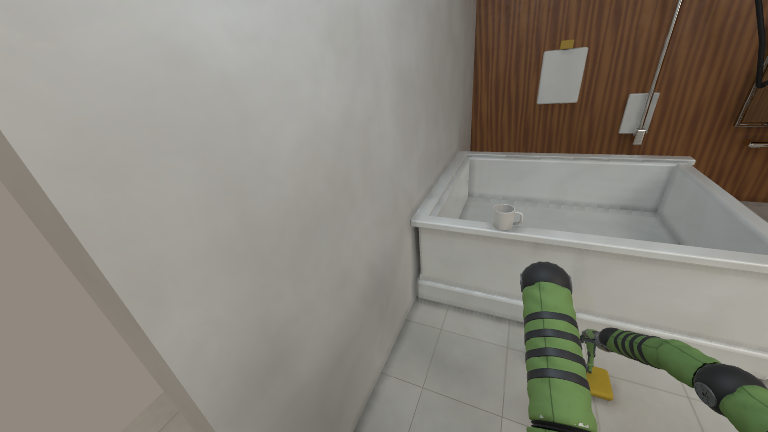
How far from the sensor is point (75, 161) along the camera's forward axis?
33.1cm

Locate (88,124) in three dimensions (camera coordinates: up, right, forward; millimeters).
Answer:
(107, -347, 337)

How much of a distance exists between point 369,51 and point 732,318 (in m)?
1.644

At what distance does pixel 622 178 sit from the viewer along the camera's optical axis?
1.922 meters

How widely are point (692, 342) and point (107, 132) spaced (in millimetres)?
1894

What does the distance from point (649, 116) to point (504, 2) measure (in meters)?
1.437

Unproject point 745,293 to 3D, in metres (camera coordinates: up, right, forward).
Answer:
(-0.278, 1.296, 1.030)

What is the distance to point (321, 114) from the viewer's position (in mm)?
722

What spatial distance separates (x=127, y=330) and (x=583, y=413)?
0.728 metres

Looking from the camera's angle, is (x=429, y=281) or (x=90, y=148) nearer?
(x=90, y=148)

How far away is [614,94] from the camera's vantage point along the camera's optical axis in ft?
7.533

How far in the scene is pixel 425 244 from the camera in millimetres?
1512

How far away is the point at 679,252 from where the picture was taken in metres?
1.037

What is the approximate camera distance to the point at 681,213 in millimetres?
1651

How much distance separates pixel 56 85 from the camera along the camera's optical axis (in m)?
0.311

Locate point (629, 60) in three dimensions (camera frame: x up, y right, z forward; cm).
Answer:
(117.5, 185.5, 217.0)

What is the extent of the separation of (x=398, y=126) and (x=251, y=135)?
741 mm

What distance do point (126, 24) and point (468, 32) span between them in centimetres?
241.4

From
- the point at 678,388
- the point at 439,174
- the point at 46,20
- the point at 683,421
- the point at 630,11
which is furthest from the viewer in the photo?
the point at 630,11

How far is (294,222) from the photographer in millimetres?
677

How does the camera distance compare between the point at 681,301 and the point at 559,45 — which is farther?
the point at 559,45

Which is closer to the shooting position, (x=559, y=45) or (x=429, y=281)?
(x=429, y=281)

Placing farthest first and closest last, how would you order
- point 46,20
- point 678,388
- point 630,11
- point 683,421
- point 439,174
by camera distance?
point 630,11, point 439,174, point 678,388, point 683,421, point 46,20
